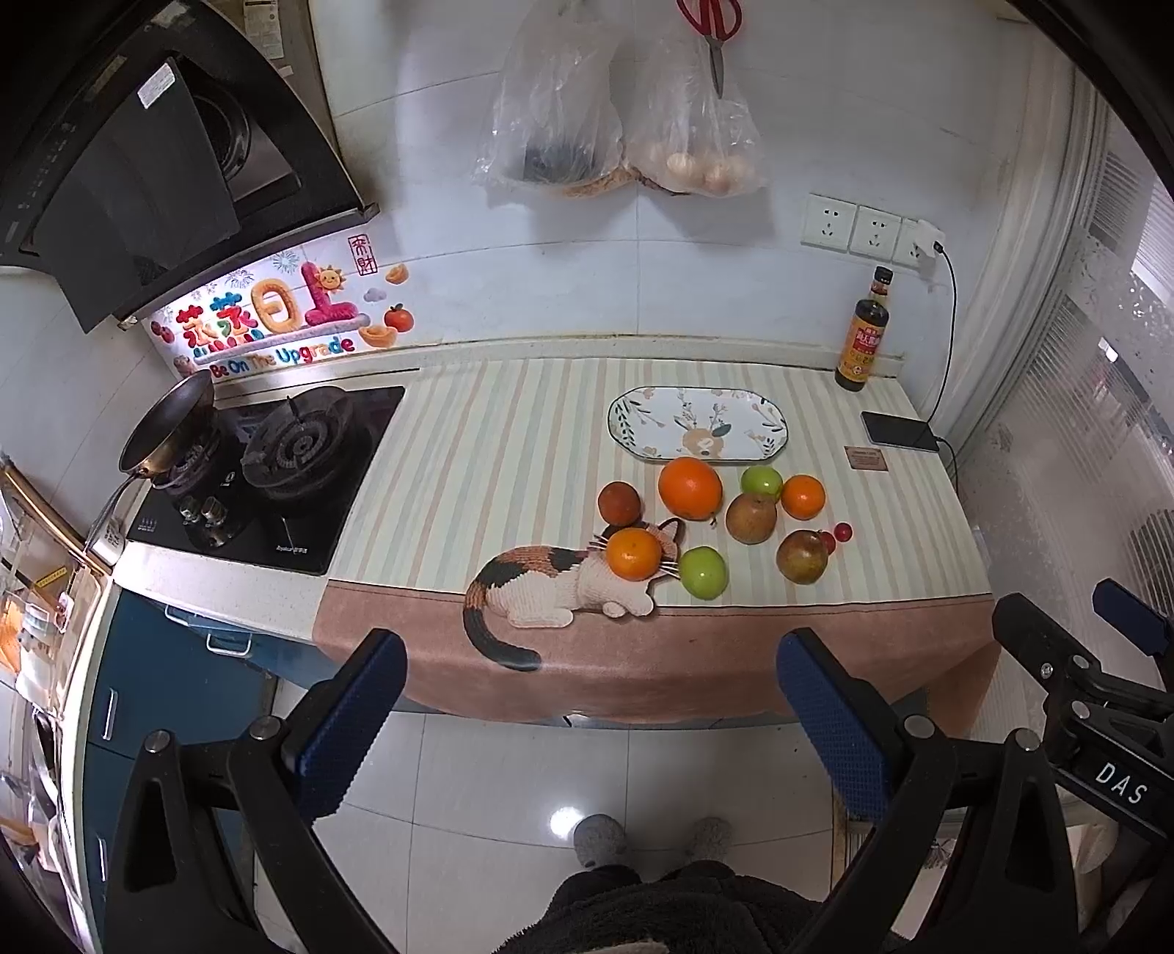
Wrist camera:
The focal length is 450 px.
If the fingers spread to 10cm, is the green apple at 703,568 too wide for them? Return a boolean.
false
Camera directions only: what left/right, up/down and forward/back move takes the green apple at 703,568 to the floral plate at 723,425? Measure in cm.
right by 8cm / up by 19cm / forward by 18cm
